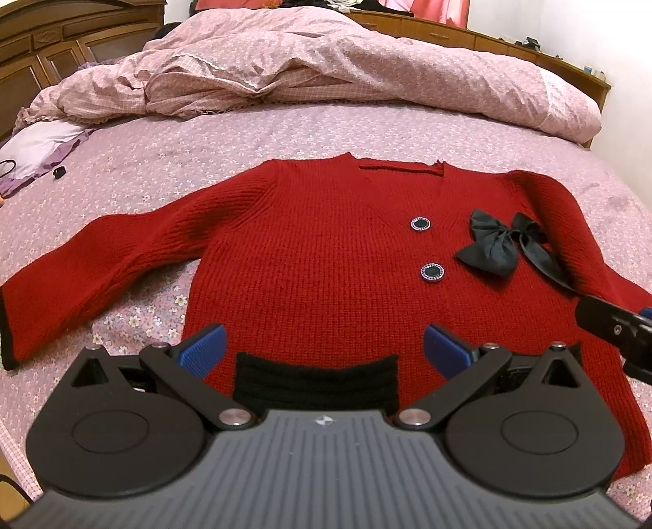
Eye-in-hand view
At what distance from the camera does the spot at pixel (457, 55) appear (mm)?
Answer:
634 mm
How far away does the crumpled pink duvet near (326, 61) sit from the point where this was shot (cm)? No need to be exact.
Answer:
59 cm
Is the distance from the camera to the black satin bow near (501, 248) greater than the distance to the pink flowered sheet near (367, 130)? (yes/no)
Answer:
No
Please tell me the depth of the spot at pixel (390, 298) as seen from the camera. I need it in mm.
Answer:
246 mm
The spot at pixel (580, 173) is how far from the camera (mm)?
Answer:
508 mm
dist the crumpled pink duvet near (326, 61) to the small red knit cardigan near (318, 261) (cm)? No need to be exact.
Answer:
55 cm
